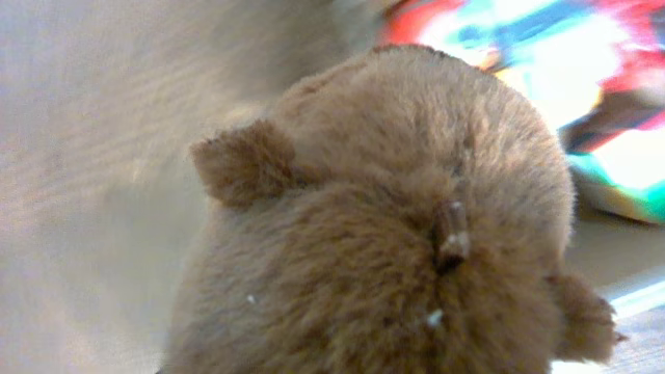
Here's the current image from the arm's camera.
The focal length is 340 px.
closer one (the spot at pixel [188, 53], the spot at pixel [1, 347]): the spot at pixel [188, 53]
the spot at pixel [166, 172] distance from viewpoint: 289 millimetres
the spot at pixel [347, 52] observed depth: 258 millimetres
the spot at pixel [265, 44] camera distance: 266 millimetres
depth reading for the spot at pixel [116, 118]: 290 millimetres
